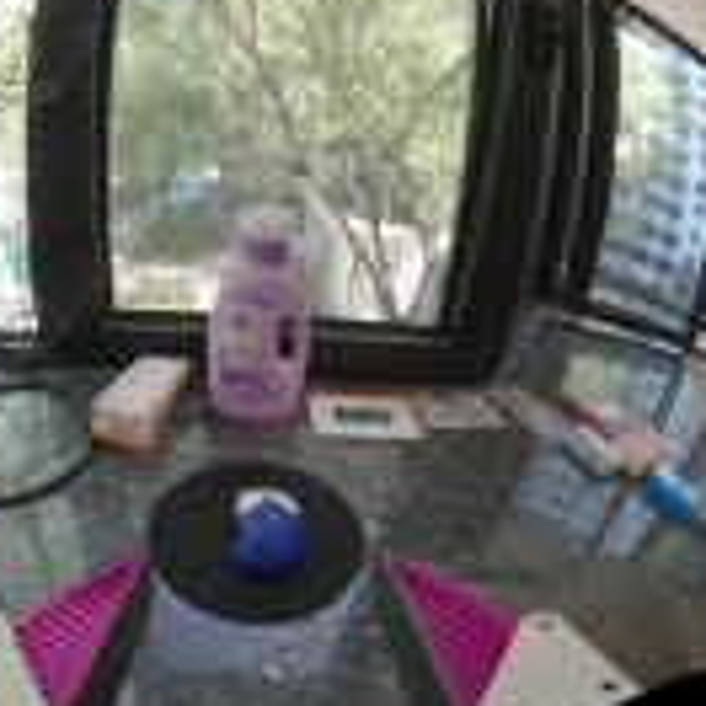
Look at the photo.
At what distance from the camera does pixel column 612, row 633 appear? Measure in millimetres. About 363 millimetres.
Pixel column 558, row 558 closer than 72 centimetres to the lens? Yes.
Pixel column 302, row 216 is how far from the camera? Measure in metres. About 0.684 metres.
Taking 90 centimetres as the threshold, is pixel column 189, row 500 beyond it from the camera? No.
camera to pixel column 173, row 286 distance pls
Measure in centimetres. About 68.0 centimetres.
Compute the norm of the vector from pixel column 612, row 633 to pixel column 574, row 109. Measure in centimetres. About 132.4 centimetres.
